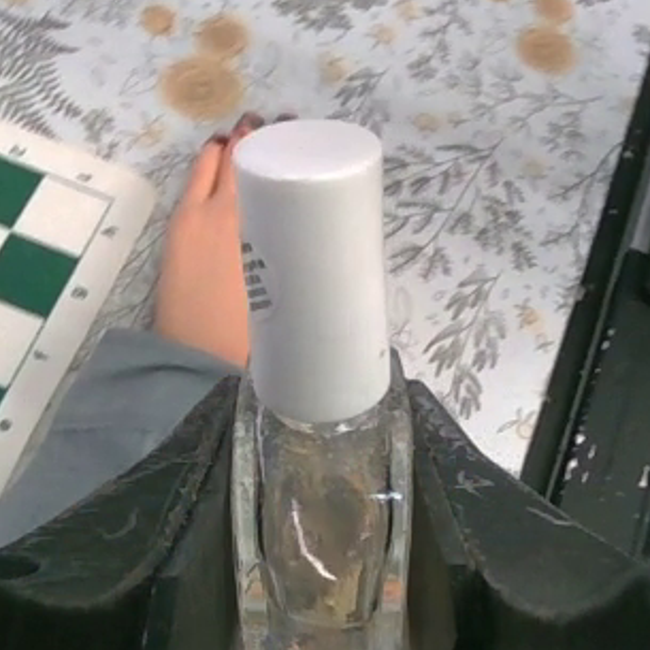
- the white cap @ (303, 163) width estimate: 1.4cm
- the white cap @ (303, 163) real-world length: 3.3cm
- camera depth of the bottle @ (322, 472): 10.2cm
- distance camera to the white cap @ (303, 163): 9.1cm
